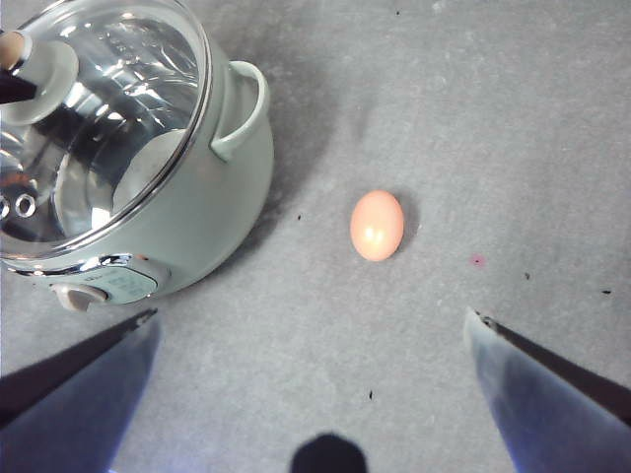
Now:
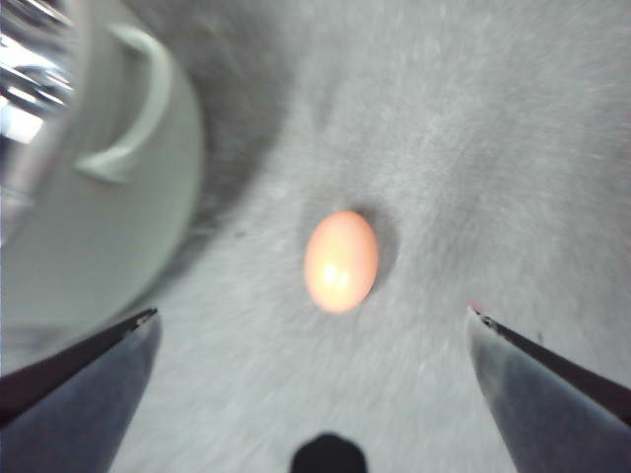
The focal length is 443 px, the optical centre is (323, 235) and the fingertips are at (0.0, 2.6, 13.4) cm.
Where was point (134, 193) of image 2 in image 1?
[236, 175]
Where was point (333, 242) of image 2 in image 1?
[371, 210]
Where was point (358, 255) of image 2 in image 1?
[390, 219]
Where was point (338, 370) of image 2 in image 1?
[377, 307]
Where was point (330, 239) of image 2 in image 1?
[368, 209]
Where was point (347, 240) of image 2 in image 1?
[381, 208]
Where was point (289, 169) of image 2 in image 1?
[335, 170]
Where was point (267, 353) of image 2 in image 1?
[322, 299]
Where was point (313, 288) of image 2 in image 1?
[356, 244]
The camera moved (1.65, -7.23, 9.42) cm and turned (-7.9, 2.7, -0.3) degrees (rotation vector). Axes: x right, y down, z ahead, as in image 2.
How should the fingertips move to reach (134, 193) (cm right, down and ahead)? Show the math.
In image 1: (236, 175)
Lens distortion: small
Without the rotation = (236, 175) rotated by (7.9, -2.7, 0.3) degrees = (212, 110)
Shift in y = 110 - 193 = -83 px
Pixels from centre = 110 - 235 = -125 px
Depth = (focal length * move down - pixels from centre * move ahead) / shift = (443 * (-7.23) - (-125) * 9.42) / (-83) = (-3202.89 - (-1177.5)) / (-83) = -2025.39 / (-83) = 24.4 cm
Right of the camera = (x - centre x) * depth / focal length = (134 - 323) * 24.4 / 443 = -10.4 cm
Down from the camera = (y - centre y) * depth / focal length = (193 - 235) * 24.4 / 443 = -2.3 cm
Offset = (right, down, depth) - fingertips = (-10.4, -2.3, 24.4) - (0.0, 2.6, 13.4) = (-10.4, -4.9, 11.0) cm
If I closed now, would that point be between the fingertips? no
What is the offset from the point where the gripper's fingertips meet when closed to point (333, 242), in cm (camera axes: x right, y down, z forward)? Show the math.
In image 1: (371, 210)
Lens distortion: small
Without the rotation = (371, 210) rotated by (7.9, -2.7, 0.3) degrees = (351, 148)
Shift in y = 148 - 242 = -94 px
Pixels from centre = 148 - 235 = -87 px
Depth = (focal length * move down - pixels from centre * move ahead) / shift = (443 * (-7.23) - (-87) * 9.42) / (-94) = (-3202.89 - (-819.54)) / (-94) = -2383.35 / (-94) = 25.4 cm
Right of the camera = (x - centre x) * depth / focal length = (333 - 323) * 25.4 / 443 = 0.6 cm
Down from the camera = (y - centre y) * depth / focal length = (242 - 235) * 25.4 / 443 = 0.4 cm
Offset = (right, down, depth) - fingertips = (0.6, 0.4, 25.4) - (0.0, 2.6, 13.4) = (0.6, -2.2, 12.0) cm
If I closed now, would that point be between the fingertips? no
